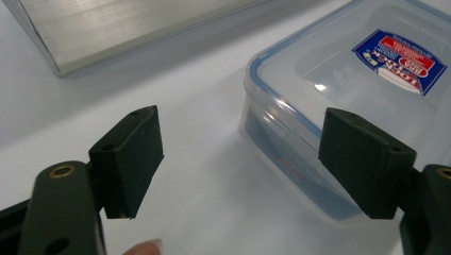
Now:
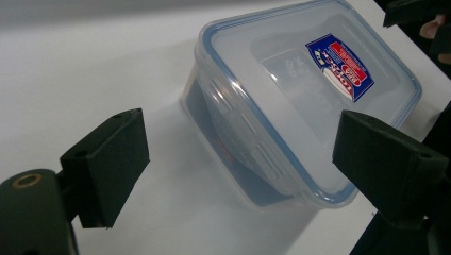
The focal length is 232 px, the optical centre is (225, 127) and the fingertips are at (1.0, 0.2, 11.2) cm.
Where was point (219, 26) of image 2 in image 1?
[263, 56]
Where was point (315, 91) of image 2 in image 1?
[372, 95]
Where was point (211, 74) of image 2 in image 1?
[264, 104]
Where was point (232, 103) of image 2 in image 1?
[288, 126]
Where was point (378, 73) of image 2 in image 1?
[448, 55]
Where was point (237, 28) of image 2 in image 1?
[279, 53]
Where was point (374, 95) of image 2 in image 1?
[448, 81]
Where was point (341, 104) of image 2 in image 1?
[408, 102]
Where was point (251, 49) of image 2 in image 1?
[296, 69]
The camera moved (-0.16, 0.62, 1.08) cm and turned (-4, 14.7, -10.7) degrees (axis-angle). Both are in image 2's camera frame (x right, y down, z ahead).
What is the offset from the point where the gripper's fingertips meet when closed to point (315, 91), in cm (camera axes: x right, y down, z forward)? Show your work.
In image 1: (372, 95)
Lens distortion: small
Corrected for the turn = (372, 95) rotated by (4, -14.7, 10.7) degrees = (304, 103)
Shift in y = 103 - 91 = 12 px
Pixels from centre = 103 - 127 = -24 px
Depth = (focal length * move down - pixels from centre * move ahead) / shift = (232 * 0.62 - (-24) * 1.08) / 12 = (143.84 - (-25.92)) / 12 = 169.76 / 12 = 14.1 cm
Right of the camera = (x - centre x) * depth / focal length = (315 - 225) * 14.1 / 232 = 5.5 cm
Down from the camera = (y - centre y) * depth / focal length = (91 - 127) * 14.1 / 232 = -2.2 cm
From the fingertips = (right, down, depth) - fingertips = (5.5, -2.2, 14.1) - (1.0, 0.2, 11.2) = (4.5, -2.4, 2.9) cm
If I closed now, would that point be between the fingertips? no
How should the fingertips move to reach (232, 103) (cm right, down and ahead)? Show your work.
In image 1: (288, 126)
Lens distortion: small
Corrected for the turn = (288, 126) rotated by (4, -14.7, 10.7) degrees = (228, 116)
Shift in y = 116 - 103 = 13 px
Pixels from centre = 116 - 127 = -11 px
Depth = (focal length * move down - pixels from centre * move ahead) / shift = (232 * 0.62 - (-11) * 1.08) / 13 = (143.84 - (-11.88)) / 13 = 155.72 / 13 = 12.0 cm
Right of the camera = (x - centre x) * depth / focal length = (232 - 225) * 12.0 / 232 = 0.4 cm
Down from the camera = (y - centre y) * depth / focal length = (103 - 127) * 12.0 / 232 = -1.2 cm
From the fingertips = (right, down, depth) - fingertips = (0.4, -1.2, 12.0) - (1.0, 0.2, 11.2) = (-0.6, -1.4, 0.8) cm
If I closed now, would that point be between the fingertips? maybe
